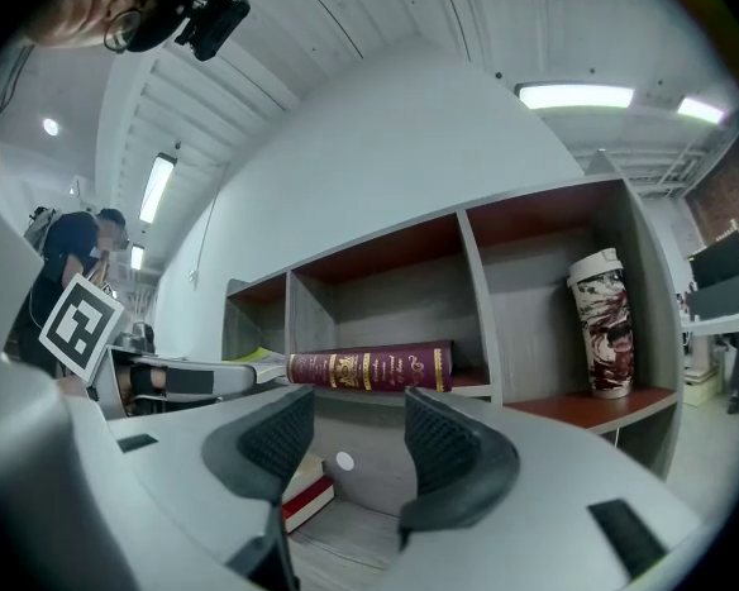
Does the camera see the spot at (282, 181) from a shorter distance than the spot at (528, 380)?
=> No.
Find the depth of the spot at (363, 343). A rough figure will do.
=> 39 centimeters.
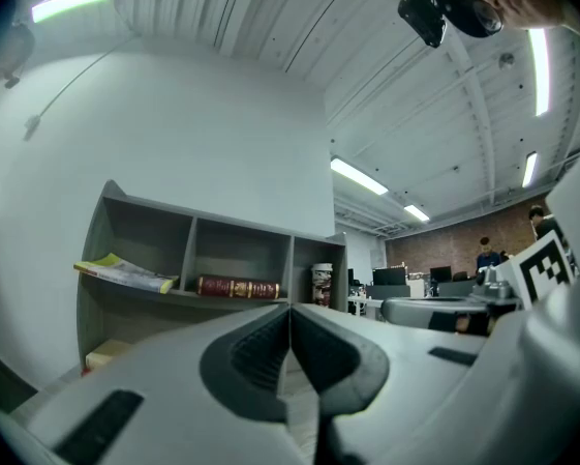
Does the camera see the spot at (386, 312) from a shorter distance than the spot at (356, 287)?
=> Yes.
Find the depth of the spot at (287, 197). A rough figure will do.
=> 73 centimeters.
